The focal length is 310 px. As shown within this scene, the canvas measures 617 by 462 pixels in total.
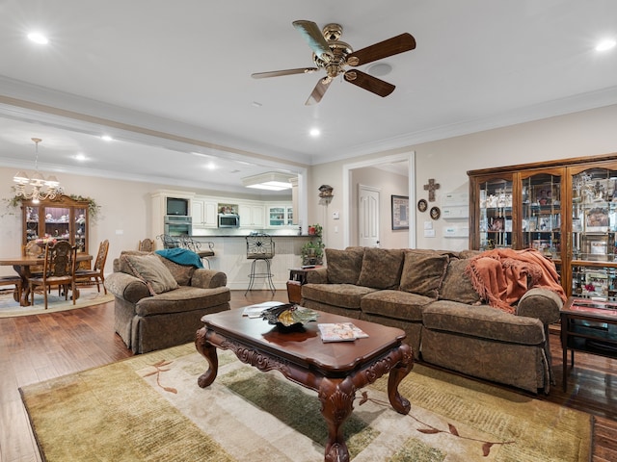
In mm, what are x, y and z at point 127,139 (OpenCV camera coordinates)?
(-2331, -1187, 3977)

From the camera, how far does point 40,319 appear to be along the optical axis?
3998 millimetres

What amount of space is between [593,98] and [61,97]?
19.3ft

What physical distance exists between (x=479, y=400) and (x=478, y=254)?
4.76 ft

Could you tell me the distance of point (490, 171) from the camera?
3857mm

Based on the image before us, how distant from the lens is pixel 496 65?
2.86 metres

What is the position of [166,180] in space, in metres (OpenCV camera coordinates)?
(-3.78, -1.35, 8.20)

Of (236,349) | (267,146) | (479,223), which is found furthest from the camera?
(267,146)

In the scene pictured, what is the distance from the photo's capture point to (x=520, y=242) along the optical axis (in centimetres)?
367

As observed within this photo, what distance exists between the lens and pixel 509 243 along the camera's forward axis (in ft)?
12.5

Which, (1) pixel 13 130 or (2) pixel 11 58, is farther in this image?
(1) pixel 13 130

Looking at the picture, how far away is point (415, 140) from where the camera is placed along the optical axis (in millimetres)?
4871

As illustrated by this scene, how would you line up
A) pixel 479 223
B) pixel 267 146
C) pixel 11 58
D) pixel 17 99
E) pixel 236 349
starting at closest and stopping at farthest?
pixel 236 349, pixel 11 58, pixel 17 99, pixel 479 223, pixel 267 146

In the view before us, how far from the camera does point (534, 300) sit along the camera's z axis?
7.27ft

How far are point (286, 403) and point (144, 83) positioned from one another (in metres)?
3.27

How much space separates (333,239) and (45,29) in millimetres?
4764

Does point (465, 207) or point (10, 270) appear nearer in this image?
point (465, 207)

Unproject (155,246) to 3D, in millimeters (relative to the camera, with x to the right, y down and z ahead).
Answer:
(-3841, 400, 7750)

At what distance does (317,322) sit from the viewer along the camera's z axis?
6.88ft

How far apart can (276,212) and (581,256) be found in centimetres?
829

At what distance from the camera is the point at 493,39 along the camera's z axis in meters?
2.47

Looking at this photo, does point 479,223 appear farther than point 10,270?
No

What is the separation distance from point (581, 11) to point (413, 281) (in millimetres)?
2407
